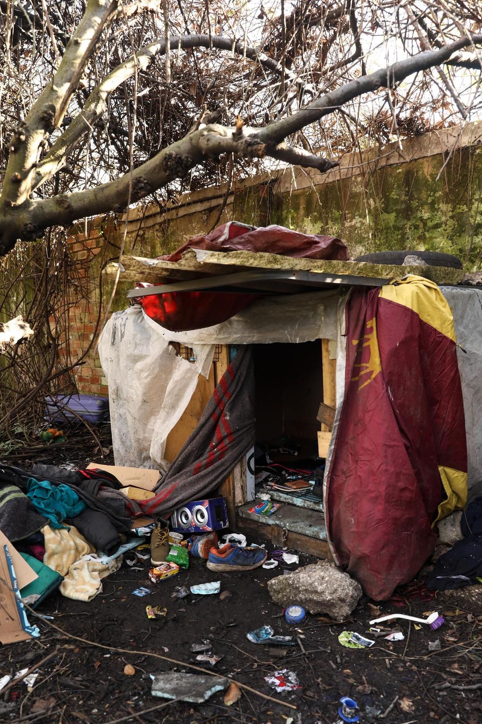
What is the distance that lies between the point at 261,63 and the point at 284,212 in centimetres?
142

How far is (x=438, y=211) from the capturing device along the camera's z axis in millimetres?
4273

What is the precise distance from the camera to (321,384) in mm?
5739

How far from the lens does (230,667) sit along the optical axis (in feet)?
8.35

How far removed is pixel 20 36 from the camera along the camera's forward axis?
12.4ft

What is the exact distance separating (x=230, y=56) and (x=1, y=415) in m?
4.88

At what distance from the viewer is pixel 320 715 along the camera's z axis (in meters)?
2.22

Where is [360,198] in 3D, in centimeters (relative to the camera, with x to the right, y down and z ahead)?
(107, -146, 466)

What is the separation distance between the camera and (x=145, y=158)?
5759mm

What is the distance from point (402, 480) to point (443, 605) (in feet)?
2.50

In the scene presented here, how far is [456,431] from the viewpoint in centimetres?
332

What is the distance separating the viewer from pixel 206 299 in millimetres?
3648

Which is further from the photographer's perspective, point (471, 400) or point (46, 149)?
point (46, 149)

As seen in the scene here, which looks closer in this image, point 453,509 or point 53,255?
point 453,509

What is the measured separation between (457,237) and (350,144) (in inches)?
56.5

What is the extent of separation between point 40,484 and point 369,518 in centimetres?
227

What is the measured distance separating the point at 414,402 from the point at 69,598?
2448mm

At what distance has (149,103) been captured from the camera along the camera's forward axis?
526 centimetres

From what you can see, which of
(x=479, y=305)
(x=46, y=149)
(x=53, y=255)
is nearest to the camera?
(x=479, y=305)

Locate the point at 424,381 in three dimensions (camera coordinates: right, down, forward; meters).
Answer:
(1.14, 0.12, 3.25)

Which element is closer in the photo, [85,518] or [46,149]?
[85,518]

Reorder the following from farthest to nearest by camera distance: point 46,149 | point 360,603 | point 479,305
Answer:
point 46,149, point 479,305, point 360,603

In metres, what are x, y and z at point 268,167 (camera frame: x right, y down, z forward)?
(0.28, -2.00, 5.35)
